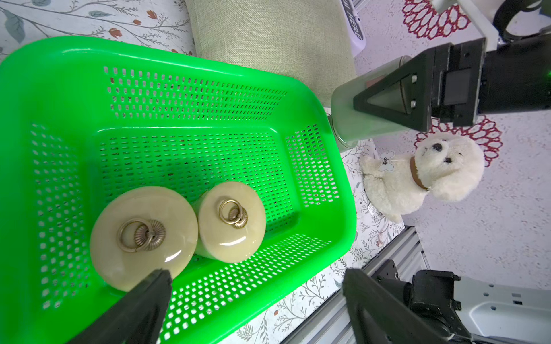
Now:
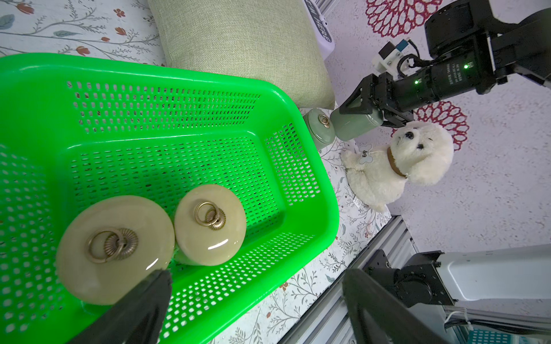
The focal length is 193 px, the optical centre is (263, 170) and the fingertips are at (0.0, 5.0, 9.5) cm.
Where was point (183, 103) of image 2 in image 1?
[211, 95]
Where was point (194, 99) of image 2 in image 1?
[222, 92]
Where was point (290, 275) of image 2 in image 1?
[305, 280]
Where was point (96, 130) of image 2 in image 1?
[125, 116]
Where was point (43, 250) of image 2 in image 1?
[74, 230]
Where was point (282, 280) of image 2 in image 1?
[298, 284]
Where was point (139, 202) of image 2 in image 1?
[167, 194]
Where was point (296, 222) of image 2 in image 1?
[311, 224]
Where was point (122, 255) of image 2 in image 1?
[150, 246]
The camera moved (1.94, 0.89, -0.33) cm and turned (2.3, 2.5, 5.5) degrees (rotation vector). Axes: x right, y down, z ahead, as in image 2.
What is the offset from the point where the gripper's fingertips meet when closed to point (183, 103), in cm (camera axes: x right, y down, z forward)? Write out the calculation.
In image 1: (211, 95)
Lens distortion: small
Without the rotation = (211, 95) rotated by (-2.3, -2.5, -5.5) degrees = (196, 109)
Disparity in x = 196 - 183 = 13 px
Pixels from centre = 196 - 263 = -67 px
Depth = (focal length · move right - pixels from centre · move ahead) / disparity = (193 · 1.94 - (-67) · (-0.33)) / 13 = (374.42 - 22.11) / 13 = 352.31 / 13 = 27.1 cm
Right of the camera ≈ -11.1 cm
Down from the camera ≈ -8.7 cm
Offset = (right, down, depth) - fingertips = (-11.1, -8.7, 27.1) - (0.0, 5.0, 9.5) = (-11.1, -13.7, 17.6) cm
Is that point where the fingertips would close? no
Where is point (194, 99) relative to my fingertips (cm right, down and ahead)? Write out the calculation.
In image 1: (222, 92)
Lens distortion: small
Without the rotation = (222, 92) rotated by (-2.3, -2.5, -5.5) degrees = (207, 105)
Disparity in x = 207 - 194 = 13 px
Pixels from centre = 207 - 263 = -56 px
Depth = (focal length · move right - pixels from centre · move ahead) / disparity = (193 · 1.94 - (-56) · (-0.33)) / 13 = (374.42 - 18.48) / 13 = 355.94 / 13 = 27.4 cm
Right of the camera ≈ -9.6 cm
Down from the camera ≈ -9.3 cm
Offset = (right, down, depth) - fingertips = (-9.6, -9.3, 27.4) - (0.0, 5.0, 9.5) = (-9.6, -14.3, 17.9) cm
Is that point where the fingertips would close? no
